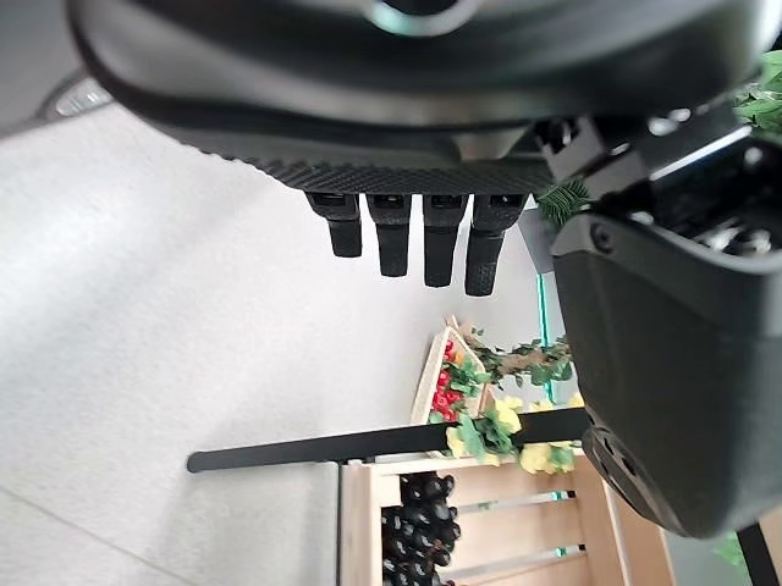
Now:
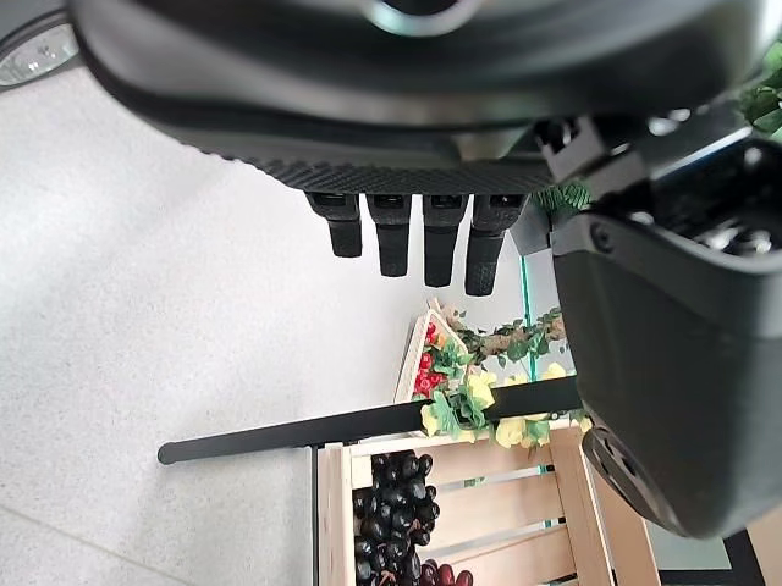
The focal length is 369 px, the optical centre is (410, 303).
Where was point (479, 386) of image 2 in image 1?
[505, 411]
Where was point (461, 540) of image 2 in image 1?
[479, 563]
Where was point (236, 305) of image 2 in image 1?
[264, 320]
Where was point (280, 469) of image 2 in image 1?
[299, 482]
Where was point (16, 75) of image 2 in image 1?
[77, 105]
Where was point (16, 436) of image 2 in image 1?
[58, 441]
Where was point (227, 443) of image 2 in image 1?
[255, 455]
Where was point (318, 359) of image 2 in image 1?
[338, 374]
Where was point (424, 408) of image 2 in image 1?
[450, 430]
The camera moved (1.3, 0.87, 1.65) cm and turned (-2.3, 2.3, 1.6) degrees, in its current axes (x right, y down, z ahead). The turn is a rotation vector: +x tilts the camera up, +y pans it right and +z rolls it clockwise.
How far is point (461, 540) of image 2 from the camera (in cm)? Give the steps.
Match in image 1: (479, 563)
Lens distortion: small
Without the rotation = (479, 563) rotated by (2.3, -2.3, -1.6) degrees = (469, 538)
Disparity in x = 469 - 461 = 8 px, too small to triangulate
Depth by eye ~ 43.2 cm
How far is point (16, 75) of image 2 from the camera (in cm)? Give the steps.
Match in image 1: (77, 105)
Lens distortion: too large to triangulate
Depth by eye ~ 46.6 cm
